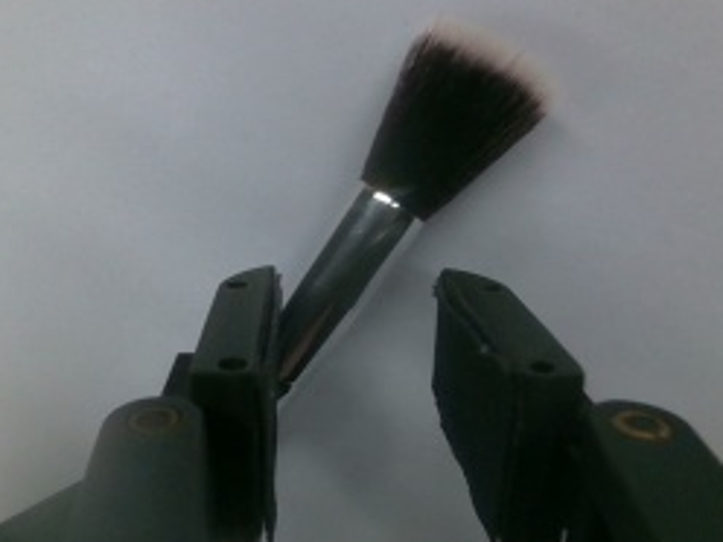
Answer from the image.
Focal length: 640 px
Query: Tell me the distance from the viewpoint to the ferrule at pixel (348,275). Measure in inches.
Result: 4.3 in.
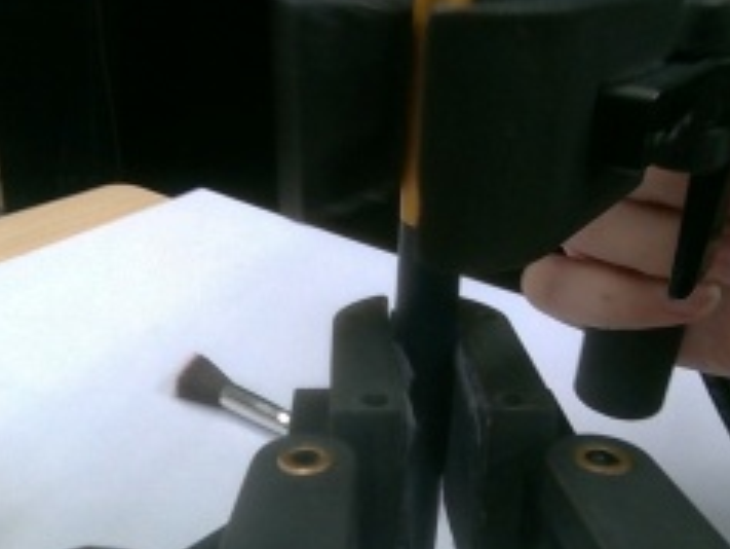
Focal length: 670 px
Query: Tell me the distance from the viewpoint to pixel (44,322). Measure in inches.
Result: 15.6 in.
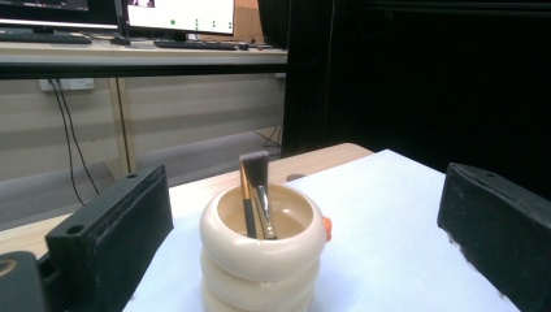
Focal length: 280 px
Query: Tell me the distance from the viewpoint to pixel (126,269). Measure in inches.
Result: 2.7 in.
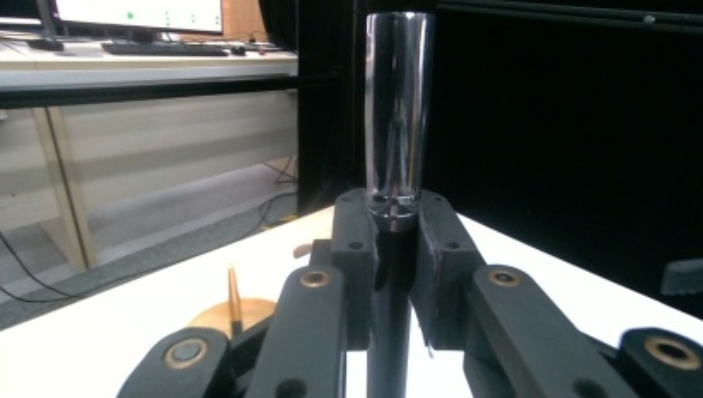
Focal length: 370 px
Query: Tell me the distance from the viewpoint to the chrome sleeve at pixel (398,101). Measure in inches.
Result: 3.1 in.
